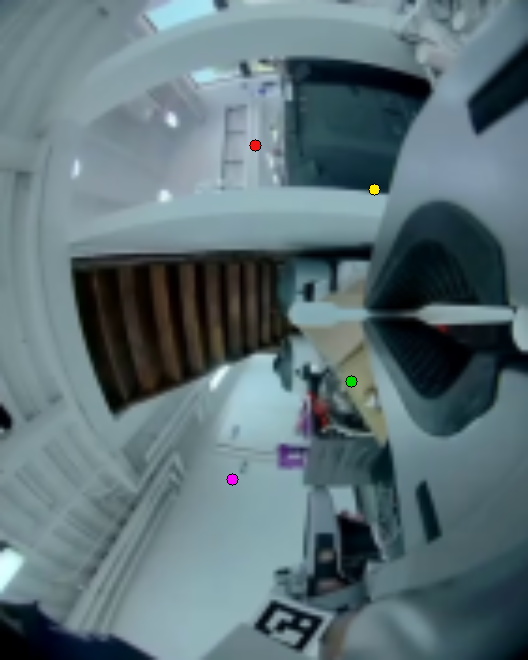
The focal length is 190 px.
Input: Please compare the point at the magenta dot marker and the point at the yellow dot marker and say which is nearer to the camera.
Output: point at the yellow dot marker
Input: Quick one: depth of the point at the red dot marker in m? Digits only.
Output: 4.0
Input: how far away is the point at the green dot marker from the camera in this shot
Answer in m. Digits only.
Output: 0.5
